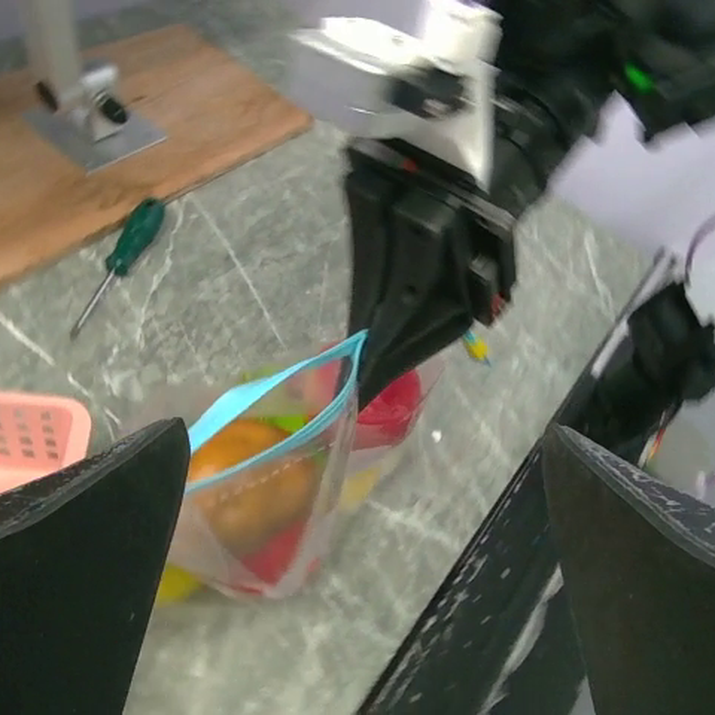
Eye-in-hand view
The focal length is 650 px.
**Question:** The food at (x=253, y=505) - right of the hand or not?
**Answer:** No

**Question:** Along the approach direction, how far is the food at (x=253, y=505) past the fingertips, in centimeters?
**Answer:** Approx. 5.7 centimeters.

